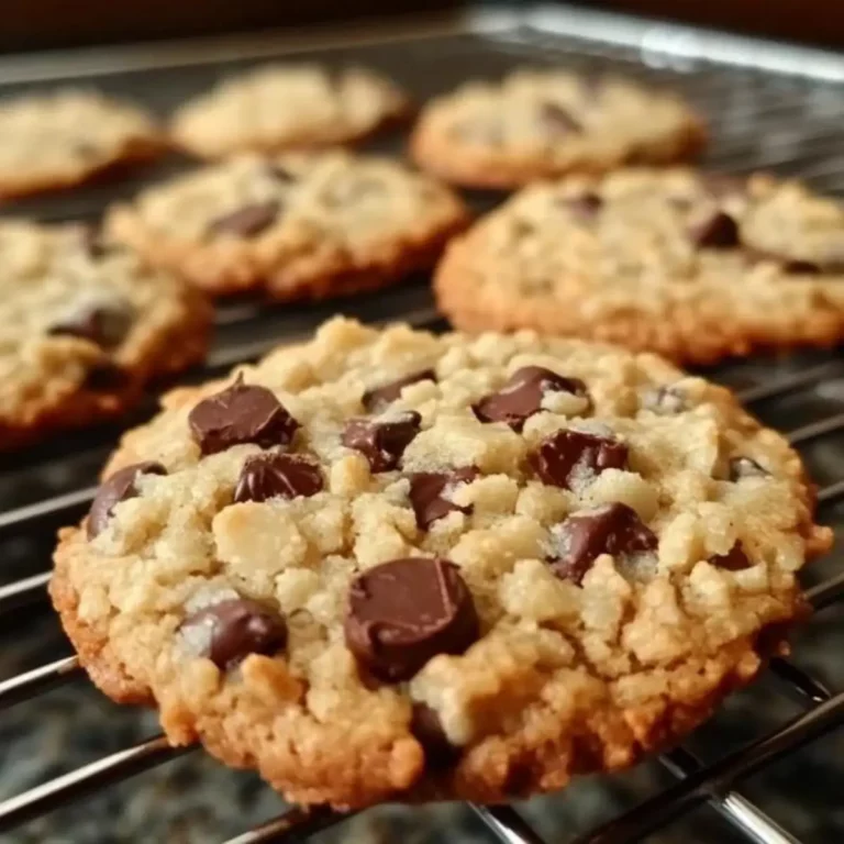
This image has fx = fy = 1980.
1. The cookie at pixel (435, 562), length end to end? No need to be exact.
It comes to about 76 mm.
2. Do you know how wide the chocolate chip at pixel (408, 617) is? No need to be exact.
Roughly 12 mm.
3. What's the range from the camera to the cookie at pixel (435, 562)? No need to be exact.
About 187 mm from the camera.
